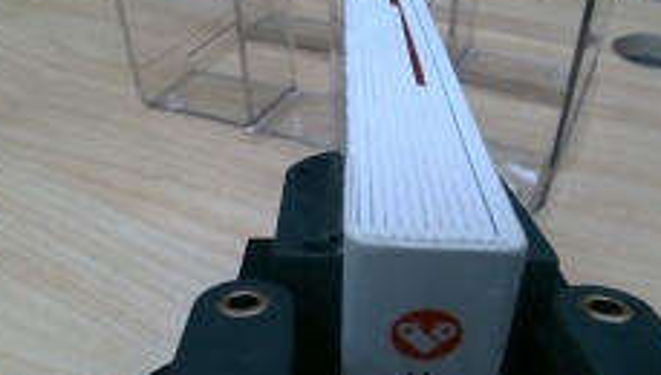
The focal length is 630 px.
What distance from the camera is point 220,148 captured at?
34.5 cm

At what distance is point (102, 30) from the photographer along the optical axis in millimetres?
469

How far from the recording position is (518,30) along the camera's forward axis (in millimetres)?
438

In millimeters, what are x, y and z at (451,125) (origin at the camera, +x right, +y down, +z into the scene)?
(17, -8, 86)

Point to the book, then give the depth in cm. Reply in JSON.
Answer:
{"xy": [417, 131], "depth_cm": 8.4}

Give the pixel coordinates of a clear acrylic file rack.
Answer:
(278, 10)

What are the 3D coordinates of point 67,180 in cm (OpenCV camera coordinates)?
(-13.8, -0.4, 33.1)

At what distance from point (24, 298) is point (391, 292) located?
0.244 m

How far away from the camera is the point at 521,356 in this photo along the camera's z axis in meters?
0.080

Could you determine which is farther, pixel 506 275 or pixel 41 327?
pixel 41 327

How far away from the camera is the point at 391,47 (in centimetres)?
11.5

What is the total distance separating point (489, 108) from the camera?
36.3 cm

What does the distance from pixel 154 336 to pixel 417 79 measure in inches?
7.41

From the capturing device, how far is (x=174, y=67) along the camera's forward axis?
39.3 centimetres

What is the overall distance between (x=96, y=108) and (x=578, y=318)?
362mm

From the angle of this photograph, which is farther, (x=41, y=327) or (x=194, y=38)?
(x=194, y=38)

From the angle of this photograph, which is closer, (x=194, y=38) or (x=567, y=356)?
(x=567, y=356)

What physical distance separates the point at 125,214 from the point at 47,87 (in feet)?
0.498

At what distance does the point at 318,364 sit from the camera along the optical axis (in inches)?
3.25
